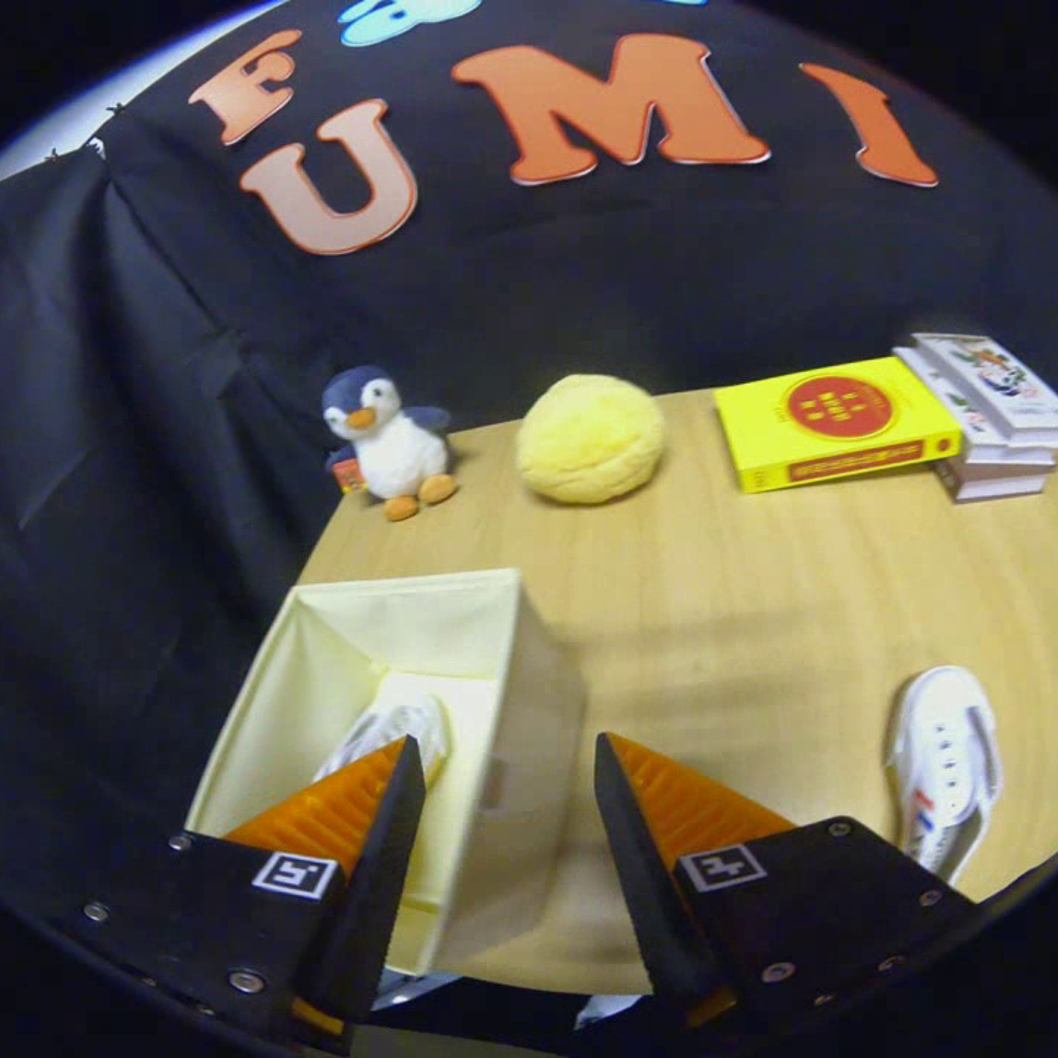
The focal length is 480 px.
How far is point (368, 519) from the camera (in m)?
0.699
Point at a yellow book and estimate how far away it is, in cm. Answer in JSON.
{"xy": [835, 420], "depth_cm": 39.9}
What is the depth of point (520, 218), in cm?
52.2
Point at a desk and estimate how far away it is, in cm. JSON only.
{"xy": [751, 616], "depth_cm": 36.3}
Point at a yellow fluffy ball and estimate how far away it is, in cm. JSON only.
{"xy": [591, 438], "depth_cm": 46.0}
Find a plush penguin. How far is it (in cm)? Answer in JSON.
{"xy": [388, 438], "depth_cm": 59.5}
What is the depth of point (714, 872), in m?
0.065
